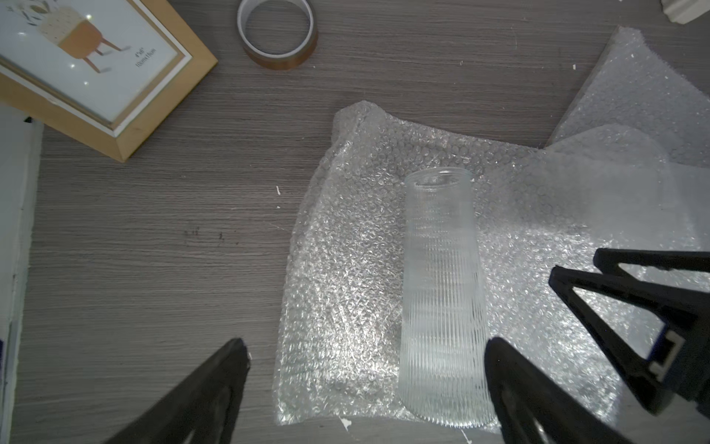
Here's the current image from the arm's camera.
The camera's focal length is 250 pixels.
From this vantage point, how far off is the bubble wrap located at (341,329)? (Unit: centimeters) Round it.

~26 cm

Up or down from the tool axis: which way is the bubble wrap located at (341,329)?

down

